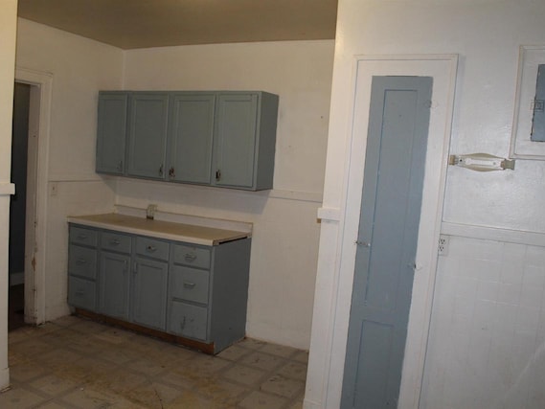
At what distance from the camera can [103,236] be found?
4.14 m

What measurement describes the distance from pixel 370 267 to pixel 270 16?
6.13 feet

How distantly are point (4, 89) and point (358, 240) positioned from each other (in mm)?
2251

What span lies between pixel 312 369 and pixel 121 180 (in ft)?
9.34

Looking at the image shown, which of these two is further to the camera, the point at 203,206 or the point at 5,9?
the point at 203,206

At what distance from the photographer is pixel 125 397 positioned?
303 centimetres

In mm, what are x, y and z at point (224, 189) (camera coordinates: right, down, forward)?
(-426, -136, 4216)

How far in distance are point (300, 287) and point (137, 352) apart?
1403 millimetres

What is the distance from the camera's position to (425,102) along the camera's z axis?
8.43 ft

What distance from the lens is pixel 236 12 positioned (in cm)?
329

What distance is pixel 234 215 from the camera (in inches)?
166

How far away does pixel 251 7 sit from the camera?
3161mm

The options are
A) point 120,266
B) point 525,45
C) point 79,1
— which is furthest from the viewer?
point 120,266

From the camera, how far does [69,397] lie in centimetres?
296

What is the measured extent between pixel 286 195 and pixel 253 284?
2.77ft

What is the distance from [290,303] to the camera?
13.3 feet

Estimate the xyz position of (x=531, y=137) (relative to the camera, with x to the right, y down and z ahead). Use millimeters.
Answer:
(1291, -335, 2413)

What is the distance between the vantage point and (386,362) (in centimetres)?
273

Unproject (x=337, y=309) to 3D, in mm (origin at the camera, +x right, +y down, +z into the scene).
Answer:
(383, 621, 2818)

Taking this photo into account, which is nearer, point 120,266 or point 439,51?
point 439,51

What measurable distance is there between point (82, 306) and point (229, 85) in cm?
236

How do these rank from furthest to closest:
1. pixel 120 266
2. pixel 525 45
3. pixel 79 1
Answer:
1. pixel 120 266
2. pixel 79 1
3. pixel 525 45

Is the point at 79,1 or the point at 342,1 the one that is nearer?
the point at 342,1
